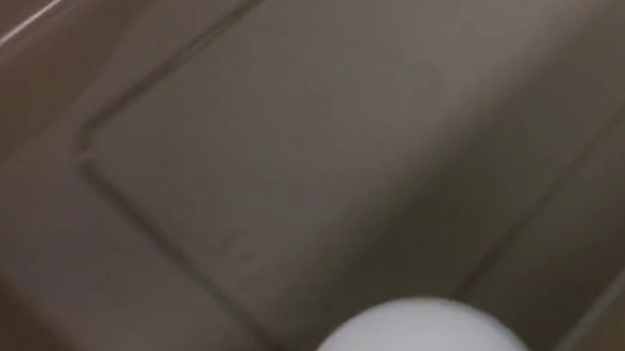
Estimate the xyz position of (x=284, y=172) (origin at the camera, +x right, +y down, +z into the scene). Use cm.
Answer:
(-0.8, -0.1, 22.7)

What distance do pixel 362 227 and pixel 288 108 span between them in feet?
0.135

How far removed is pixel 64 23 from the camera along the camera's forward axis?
232 millimetres

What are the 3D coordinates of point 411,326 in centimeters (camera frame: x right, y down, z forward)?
(1.4, 2.1, 11.4)

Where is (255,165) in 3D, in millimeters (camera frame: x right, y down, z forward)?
(-15, -3, 226)

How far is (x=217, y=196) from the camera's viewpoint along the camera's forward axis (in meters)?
0.221

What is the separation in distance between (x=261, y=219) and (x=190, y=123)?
0.033 metres

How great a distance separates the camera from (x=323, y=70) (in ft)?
0.794

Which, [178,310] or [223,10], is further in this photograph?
[223,10]

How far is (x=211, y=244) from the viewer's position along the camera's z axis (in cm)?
21.5

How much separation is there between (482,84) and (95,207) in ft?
0.384

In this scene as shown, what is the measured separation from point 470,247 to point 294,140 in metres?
0.058

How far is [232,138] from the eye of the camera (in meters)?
0.229

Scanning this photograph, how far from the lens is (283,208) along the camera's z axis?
0.727 feet

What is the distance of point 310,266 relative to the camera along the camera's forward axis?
0.215 metres

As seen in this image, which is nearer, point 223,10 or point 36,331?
point 36,331

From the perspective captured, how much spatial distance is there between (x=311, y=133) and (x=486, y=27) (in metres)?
0.070

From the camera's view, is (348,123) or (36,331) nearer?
(36,331)

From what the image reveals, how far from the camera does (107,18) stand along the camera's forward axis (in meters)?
0.237

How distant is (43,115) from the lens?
0.223 m

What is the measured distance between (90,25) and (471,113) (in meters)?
0.110
